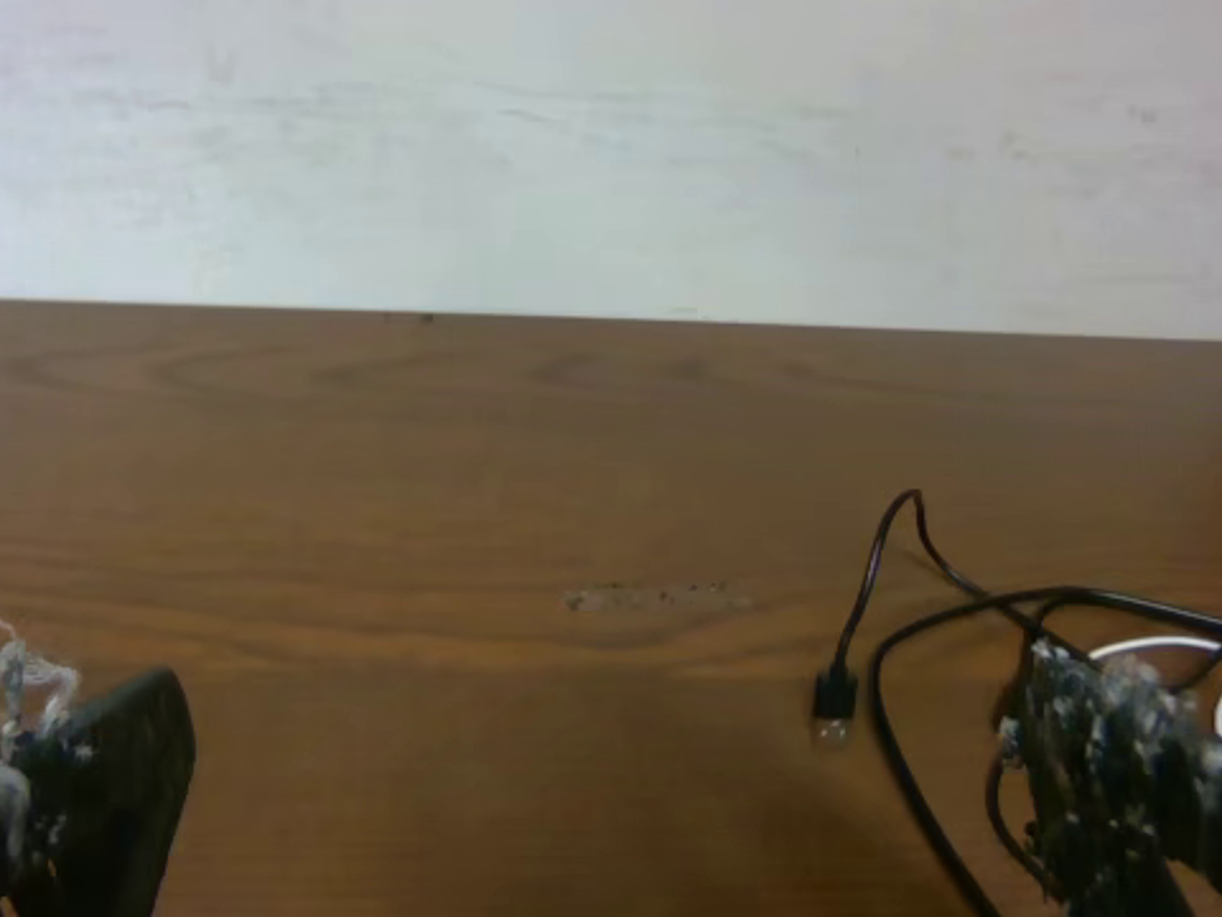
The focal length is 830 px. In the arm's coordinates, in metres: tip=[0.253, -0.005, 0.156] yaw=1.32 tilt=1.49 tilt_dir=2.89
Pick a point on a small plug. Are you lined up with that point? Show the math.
Small plug: pixel (836, 706)
Where the gripper would land, going straight down: below the image
Offset right in the image: about 0.096 m
Offset up in the image: about 0.163 m
Image right, in the arm's axes = (cos(yaw), sin(yaw)) = (cos(1.32), sin(1.32)) = (0.248, 0.969)
Image up, in the arm's axes = (-sin(yaw), cos(yaw)) = (-0.969, 0.248)
Move = offset right * image right + offset up * image up = 0.096 * (0.248, 0.969) + 0.163 * (-0.969, 0.248) = (-0.134, 0.133) m
Goal = tip + move = (0.253, -0.005) + (-0.134, 0.133) = (0.119, 0.128) m
Length of the move = sqrt((-0.134)^2 + 0.133^2) = 0.189 m
Lined up (within 0.02 m)? 0.189 >= 0.02, so no
